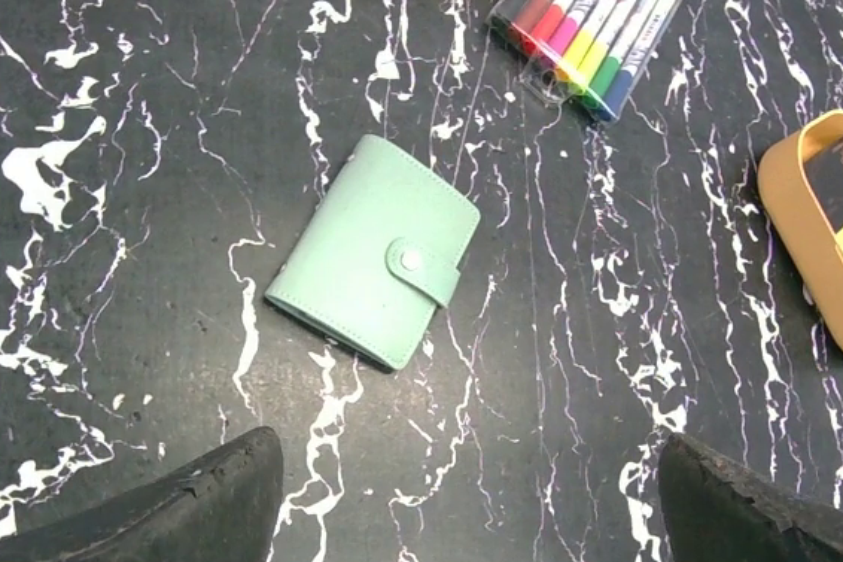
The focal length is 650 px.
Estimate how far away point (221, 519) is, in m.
0.112
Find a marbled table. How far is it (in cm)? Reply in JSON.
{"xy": [81, 298], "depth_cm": 28.4}
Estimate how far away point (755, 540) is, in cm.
9.6
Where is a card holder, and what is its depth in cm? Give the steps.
Pixel: (376, 249)
Edge pixels: (314, 212), (452, 296)
Size in pixels = sqrt((452 - 314)**2 + (296 - 212)**2) = 162 px
Real size ~ 8.2 cm
Depth = focal length * real size / size in pixels = 650 * 8.2 / 162 = 32.9 cm
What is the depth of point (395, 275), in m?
0.329
